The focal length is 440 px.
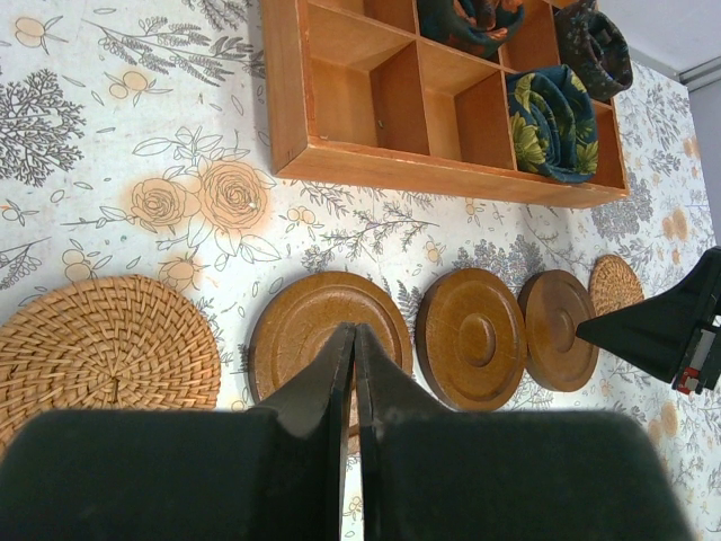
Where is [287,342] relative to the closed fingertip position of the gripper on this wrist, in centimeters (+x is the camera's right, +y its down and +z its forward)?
(-3.9, 1.8, 9.8)

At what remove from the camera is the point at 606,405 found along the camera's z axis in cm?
42.9

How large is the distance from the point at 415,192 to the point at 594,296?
234 mm

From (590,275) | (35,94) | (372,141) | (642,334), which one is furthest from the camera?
(590,275)

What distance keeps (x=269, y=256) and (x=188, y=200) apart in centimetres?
5.4

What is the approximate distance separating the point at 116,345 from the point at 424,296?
0.197 metres

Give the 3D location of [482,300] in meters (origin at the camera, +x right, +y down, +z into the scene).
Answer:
(0.093, 0.018, 0.340)

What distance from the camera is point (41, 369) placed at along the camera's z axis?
0.611ft

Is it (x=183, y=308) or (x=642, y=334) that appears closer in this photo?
(x=183, y=308)

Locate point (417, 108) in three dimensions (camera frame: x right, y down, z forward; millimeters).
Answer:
(35, -109, 284)

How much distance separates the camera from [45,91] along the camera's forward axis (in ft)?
0.679

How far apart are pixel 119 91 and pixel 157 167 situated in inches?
1.67

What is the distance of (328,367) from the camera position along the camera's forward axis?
100 mm

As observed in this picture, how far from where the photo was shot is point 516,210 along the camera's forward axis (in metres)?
0.394

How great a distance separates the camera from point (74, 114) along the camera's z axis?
213 mm

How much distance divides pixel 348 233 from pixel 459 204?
111mm

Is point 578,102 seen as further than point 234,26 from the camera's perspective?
Yes

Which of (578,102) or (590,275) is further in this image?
(590,275)

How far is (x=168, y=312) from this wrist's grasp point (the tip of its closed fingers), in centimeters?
11.6

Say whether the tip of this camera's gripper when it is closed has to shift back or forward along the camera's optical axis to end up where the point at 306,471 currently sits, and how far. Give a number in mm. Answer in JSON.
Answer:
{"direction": "back", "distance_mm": 101}

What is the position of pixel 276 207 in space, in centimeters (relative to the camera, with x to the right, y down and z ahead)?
(-5.2, -4.1, 26.5)

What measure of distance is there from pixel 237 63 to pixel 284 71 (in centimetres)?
3.6

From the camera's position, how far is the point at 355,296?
27.5cm

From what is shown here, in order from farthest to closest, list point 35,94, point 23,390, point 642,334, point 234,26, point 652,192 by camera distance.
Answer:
point 652,192 > point 642,334 > point 234,26 > point 35,94 > point 23,390

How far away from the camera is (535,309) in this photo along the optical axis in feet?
1.223

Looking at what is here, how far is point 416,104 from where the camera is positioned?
0.285m

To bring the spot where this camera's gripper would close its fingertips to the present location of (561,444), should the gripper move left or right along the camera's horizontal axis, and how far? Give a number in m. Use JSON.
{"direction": "right", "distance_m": 0.018}
